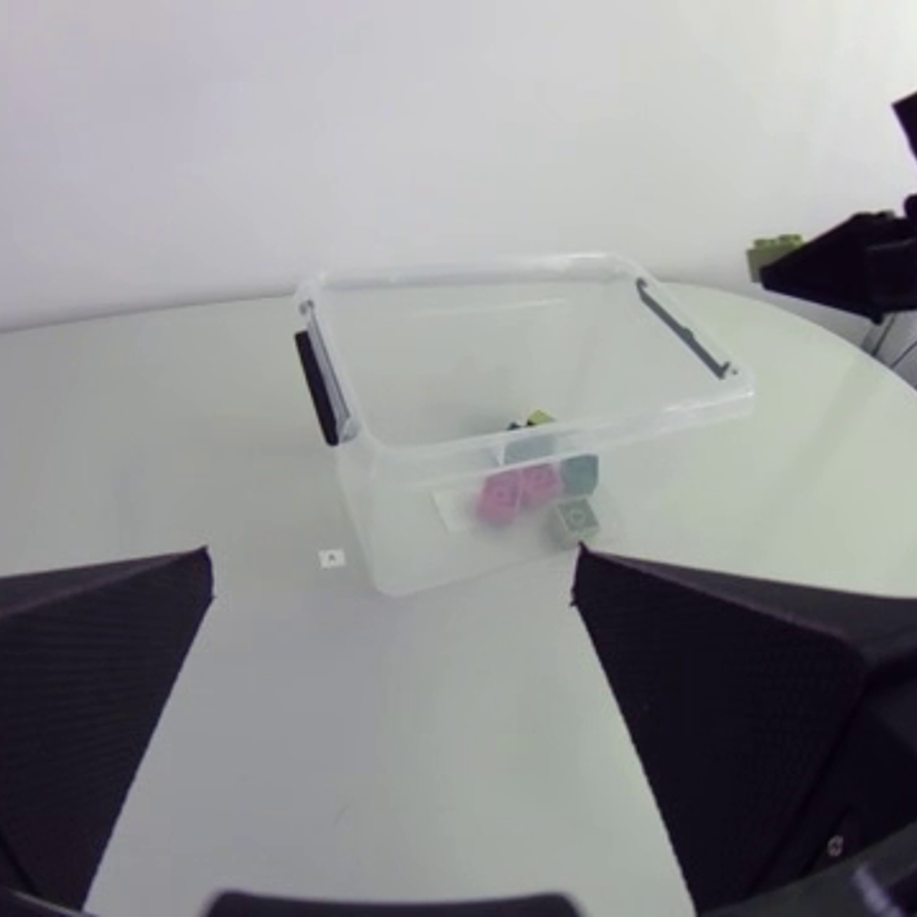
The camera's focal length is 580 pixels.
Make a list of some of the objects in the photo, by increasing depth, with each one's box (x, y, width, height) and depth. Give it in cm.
1. pink block: [476, 471, 46, 54], 32.5 cm
2. pink block: [520, 466, 43, 43], 33.3 cm
3. gray-green block: [550, 499, 51, 49], 40.7 cm
4. clear plastic storage box: [298, 255, 456, 341], 51.0 cm

